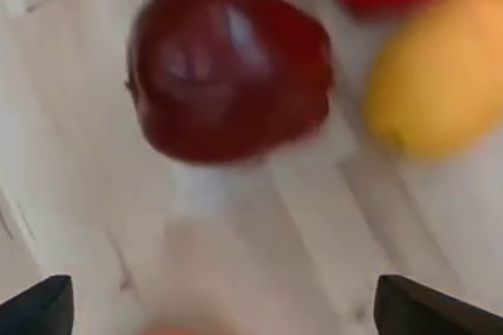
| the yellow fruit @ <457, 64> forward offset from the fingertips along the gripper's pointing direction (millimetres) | 98 |
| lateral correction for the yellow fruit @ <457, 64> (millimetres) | right: 88 |
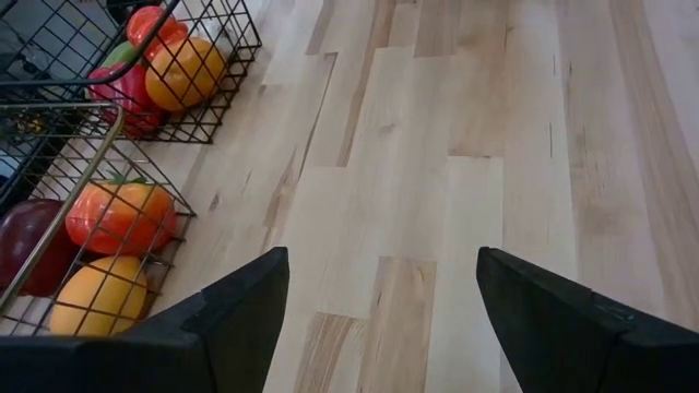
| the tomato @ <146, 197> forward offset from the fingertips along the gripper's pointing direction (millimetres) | 175 |
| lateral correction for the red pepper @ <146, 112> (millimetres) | left: 241 |
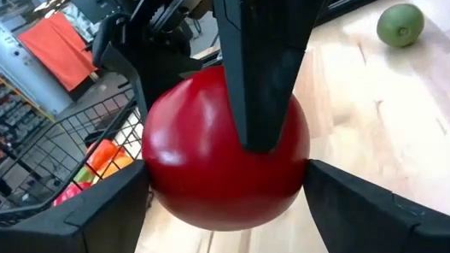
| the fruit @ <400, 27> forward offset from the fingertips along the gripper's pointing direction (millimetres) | 247 |
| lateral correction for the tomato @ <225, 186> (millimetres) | left: 2 |
